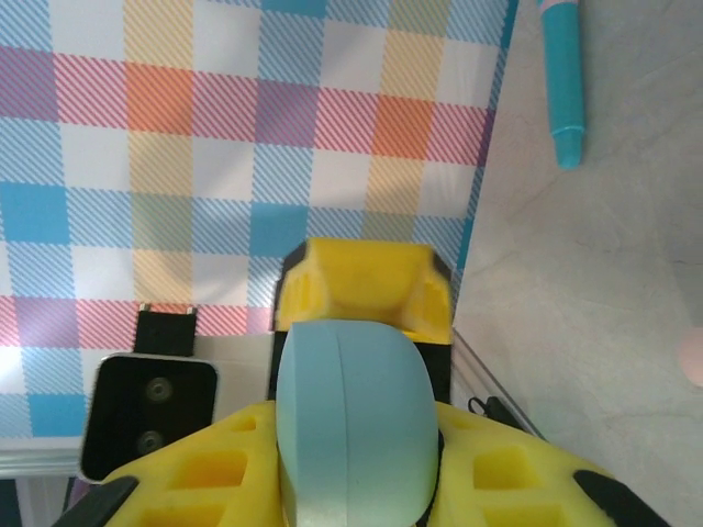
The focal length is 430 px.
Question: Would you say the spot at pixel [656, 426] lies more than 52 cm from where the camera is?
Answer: No.

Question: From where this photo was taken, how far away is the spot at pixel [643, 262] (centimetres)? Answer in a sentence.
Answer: The spot at pixel [643, 262] sits about 35.5 cm away.

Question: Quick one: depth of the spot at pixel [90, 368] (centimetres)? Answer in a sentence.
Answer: That's 70.5 cm.

